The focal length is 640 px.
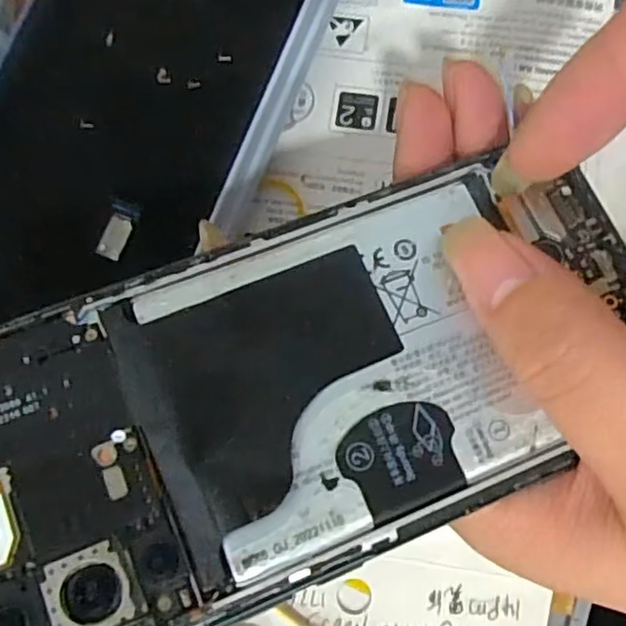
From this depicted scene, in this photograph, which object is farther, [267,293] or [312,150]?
[312,150]

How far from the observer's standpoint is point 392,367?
13.6 cm

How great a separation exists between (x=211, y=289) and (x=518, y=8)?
15.1cm

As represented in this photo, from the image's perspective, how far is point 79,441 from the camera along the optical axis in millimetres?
129

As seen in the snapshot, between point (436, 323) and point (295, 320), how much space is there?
0.101 ft

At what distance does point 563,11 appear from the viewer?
8.52 inches

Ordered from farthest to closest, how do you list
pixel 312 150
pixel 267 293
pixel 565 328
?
pixel 312 150, pixel 267 293, pixel 565 328

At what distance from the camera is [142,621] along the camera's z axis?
0.117 metres

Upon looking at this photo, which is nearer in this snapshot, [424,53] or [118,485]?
[118,485]

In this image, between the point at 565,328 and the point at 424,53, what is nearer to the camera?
the point at 565,328

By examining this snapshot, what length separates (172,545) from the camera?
12.2 centimetres

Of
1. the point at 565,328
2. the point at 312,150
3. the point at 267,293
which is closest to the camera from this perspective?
the point at 565,328

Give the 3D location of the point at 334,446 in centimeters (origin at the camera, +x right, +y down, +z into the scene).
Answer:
(0.5, 2.7, 12.9)

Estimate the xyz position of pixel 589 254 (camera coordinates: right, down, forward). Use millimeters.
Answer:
(64, -13, 147)

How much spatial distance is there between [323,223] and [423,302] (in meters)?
0.029

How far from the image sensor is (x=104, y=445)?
0.129m

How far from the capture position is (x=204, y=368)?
13.3 centimetres

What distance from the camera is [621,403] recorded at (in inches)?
4.40

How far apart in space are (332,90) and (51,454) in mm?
146

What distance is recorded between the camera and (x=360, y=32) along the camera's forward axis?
22.0 cm

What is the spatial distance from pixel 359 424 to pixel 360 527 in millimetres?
21

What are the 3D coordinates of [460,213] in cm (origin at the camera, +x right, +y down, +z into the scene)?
(3.4, -2.3, 14.9)

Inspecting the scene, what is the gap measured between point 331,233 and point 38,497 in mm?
82
